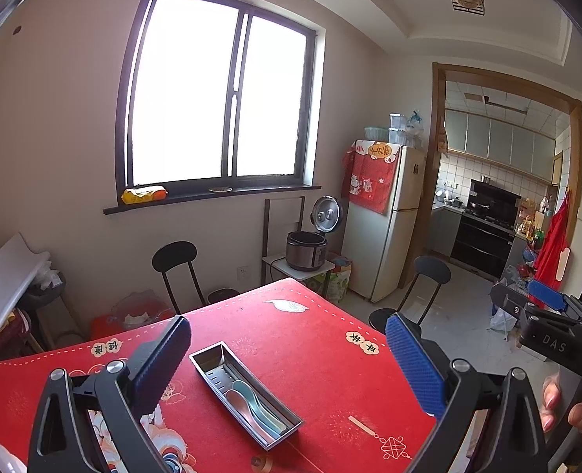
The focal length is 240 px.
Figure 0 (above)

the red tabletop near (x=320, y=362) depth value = 55 cm
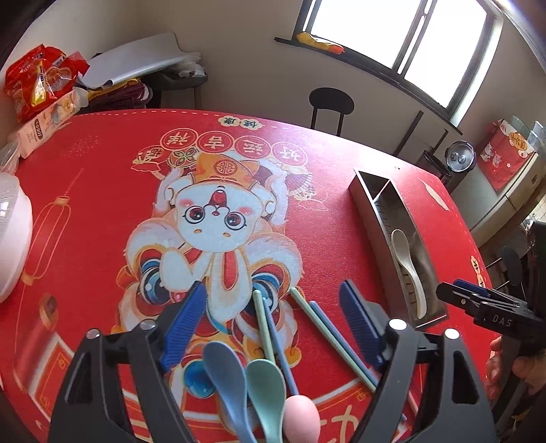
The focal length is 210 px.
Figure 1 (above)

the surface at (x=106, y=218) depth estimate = 22 cm
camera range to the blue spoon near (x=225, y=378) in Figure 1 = 15 cm
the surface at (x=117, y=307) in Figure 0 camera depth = 105 cm
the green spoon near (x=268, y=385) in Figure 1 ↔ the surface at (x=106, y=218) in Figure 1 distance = 28 cm
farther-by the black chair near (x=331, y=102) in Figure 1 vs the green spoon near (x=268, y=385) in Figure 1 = 67 cm
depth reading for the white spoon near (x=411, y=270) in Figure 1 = 26 cm
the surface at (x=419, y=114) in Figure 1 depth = 103 cm
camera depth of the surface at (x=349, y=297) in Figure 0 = 215 cm
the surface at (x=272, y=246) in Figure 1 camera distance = 26 cm
